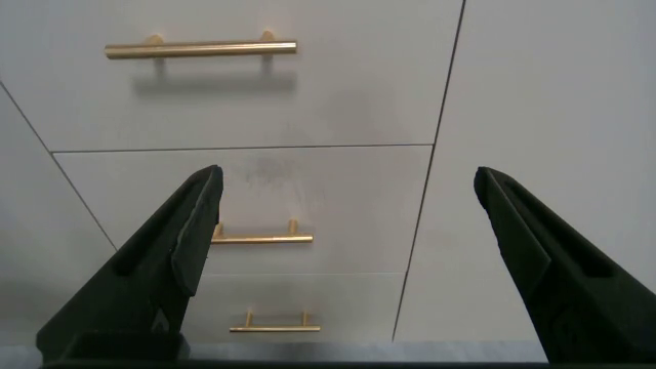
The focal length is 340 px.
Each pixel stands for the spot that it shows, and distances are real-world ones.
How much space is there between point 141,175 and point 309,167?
184 mm

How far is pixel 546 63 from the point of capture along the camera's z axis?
290mm

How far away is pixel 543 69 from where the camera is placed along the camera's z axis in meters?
0.294

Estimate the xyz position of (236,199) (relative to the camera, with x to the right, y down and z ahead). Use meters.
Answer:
(-0.106, 0.018, 0.393)

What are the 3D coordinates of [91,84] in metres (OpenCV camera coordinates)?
(-0.207, -0.087, 0.293)

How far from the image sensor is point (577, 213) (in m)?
0.431

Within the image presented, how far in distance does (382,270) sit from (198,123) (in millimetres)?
331

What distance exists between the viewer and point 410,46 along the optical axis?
0.911ft

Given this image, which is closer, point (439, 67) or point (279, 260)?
point (439, 67)

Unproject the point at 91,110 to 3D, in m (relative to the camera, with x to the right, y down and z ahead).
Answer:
(-0.219, -0.068, 0.311)

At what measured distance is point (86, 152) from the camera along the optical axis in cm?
34.5

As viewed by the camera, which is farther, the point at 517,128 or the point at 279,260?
the point at 279,260

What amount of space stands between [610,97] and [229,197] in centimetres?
40.2

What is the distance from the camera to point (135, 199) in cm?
39.1

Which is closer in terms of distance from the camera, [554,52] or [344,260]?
[554,52]

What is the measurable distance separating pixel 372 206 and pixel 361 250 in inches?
3.47

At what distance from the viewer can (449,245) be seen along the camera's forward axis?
1.523ft

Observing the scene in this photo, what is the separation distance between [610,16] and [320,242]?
1.200ft

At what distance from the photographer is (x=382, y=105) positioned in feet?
1.029

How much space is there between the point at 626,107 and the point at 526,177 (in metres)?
0.110

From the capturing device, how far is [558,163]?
37.0cm
